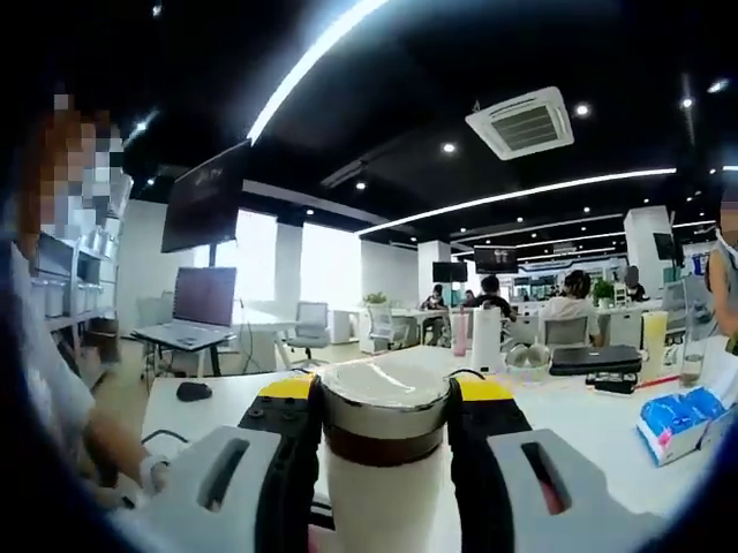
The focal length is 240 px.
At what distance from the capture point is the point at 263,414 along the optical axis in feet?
0.224

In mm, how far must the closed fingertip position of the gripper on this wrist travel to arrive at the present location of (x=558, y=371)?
698

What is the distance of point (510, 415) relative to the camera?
66mm

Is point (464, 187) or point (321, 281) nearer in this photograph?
point (464, 187)

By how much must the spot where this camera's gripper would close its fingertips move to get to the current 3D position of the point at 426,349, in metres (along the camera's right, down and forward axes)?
(0.206, 0.330, 0.989)

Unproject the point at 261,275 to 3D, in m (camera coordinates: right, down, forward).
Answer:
(-2.190, 0.116, 4.084)

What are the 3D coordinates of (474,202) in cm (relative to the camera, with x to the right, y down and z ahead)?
(158.2, -114.2, 380.2)

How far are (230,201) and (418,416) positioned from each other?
0.794 m

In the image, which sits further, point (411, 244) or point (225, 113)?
point (411, 244)

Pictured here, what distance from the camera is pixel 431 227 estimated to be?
561.6 centimetres

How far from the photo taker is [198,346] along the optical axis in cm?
52.7

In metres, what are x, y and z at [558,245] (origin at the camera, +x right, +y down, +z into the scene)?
(4.445, -0.593, 4.899)

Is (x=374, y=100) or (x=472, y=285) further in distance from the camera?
(x=472, y=285)

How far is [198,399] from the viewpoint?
38.2 centimetres

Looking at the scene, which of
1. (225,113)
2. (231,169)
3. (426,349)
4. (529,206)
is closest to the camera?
(231,169)

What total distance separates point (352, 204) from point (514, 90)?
11.412 ft

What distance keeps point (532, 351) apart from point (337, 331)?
4.016 metres

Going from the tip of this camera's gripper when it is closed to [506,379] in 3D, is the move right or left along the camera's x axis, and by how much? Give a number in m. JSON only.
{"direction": "right", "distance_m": 0.361}

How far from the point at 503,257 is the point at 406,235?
3.382 m

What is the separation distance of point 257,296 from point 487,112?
4.328m

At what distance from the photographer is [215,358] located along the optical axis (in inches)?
29.74

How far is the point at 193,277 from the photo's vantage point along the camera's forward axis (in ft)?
2.484

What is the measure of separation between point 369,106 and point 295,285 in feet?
11.466

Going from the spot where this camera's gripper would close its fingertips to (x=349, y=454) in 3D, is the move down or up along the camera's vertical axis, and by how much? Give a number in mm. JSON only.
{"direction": "down", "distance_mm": 23}

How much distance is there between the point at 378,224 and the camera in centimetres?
524.7

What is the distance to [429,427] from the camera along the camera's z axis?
0.082 metres

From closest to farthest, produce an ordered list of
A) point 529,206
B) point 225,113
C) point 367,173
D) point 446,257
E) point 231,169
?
point 231,169, point 225,113, point 367,173, point 529,206, point 446,257
